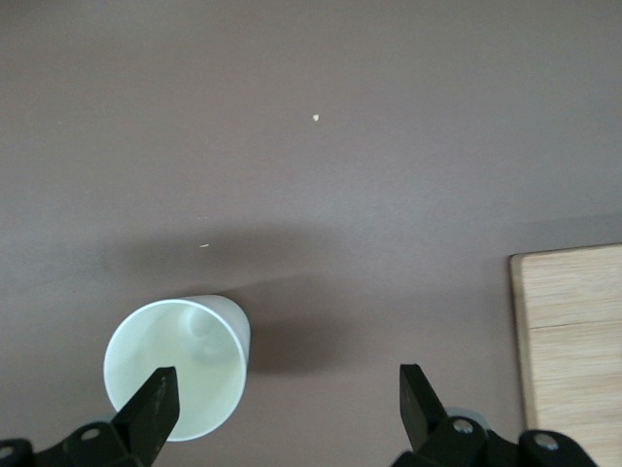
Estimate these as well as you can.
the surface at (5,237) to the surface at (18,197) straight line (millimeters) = 32
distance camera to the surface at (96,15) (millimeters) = 280
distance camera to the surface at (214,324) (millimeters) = 280
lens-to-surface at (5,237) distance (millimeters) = 280
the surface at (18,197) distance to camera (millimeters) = 280
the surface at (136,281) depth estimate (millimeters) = 281
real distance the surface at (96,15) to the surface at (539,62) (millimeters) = 337
